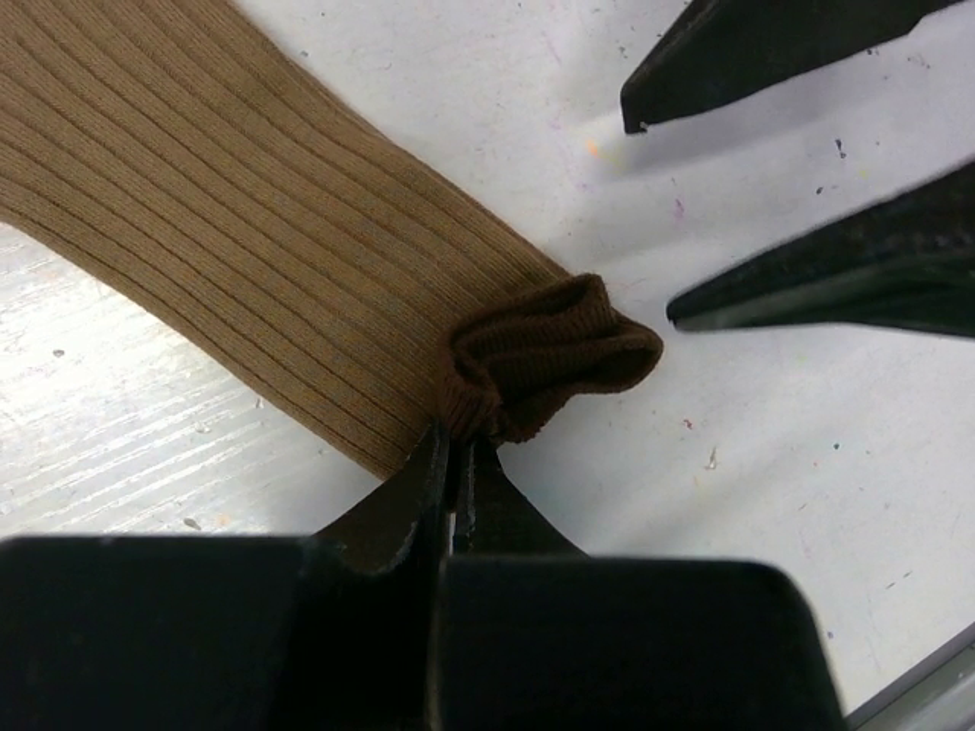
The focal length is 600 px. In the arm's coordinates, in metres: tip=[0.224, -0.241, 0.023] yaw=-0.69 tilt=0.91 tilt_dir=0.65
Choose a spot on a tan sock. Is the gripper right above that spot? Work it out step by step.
Tan sock: pixel (229, 229)
Spot straight below the gripper: (448, 433)
Error right in the image: about -0.057 m
Error up in the image: about 0.052 m
Image right, in the arm's axes = (cos(yaw), sin(yaw)) = (cos(-0.69), sin(-0.69)) = (0.771, -0.637)
Image up, in the arm's axes = (-sin(yaw), cos(yaw)) = (0.637, 0.771)
Move = error right * image right + error up * image up = -0.057 * (0.771, -0.637) + 0.052 * (0.637, 0.771) = (-0.011, 0.076) m
New position = tip + move = (0.224, -0.241) + (-0.011, 0.076) = (0.213, -0.165) m
Distance to move = sqrt((-0.011)^2 + 0.076^2) = 0.077 m
Lined up (within 0.02 m)? 0.077 >= 0.02, so no
